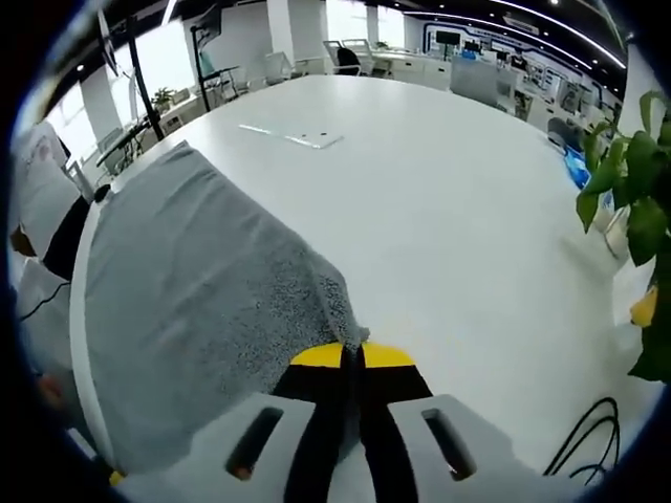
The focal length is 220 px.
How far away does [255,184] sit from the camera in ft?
0.845

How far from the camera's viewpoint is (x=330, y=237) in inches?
7.72

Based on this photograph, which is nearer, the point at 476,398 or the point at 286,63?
the point at 476,398

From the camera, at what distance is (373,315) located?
0.490ft

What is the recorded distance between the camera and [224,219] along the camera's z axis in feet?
0.727

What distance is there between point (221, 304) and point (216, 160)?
0.289m

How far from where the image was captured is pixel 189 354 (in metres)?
0.130

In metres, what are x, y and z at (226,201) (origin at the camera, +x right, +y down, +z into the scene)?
(-0.148, -0.053, 0.242)

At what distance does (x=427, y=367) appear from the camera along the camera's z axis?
0.405ft

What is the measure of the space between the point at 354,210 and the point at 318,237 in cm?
4.7

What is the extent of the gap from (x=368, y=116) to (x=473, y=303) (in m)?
0.385

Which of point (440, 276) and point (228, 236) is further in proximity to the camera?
point (228, 236)

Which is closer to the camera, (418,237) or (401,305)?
(401,305)

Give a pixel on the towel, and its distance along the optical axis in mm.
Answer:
(199, 293), 165 mm

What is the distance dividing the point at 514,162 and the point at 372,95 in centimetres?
40.8

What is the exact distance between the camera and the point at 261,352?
5.31 inches

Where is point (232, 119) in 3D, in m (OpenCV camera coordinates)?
(-0.320, -0.349, 0.487)

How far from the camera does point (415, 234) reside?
19.3 cm

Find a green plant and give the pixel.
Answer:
(629, 178)
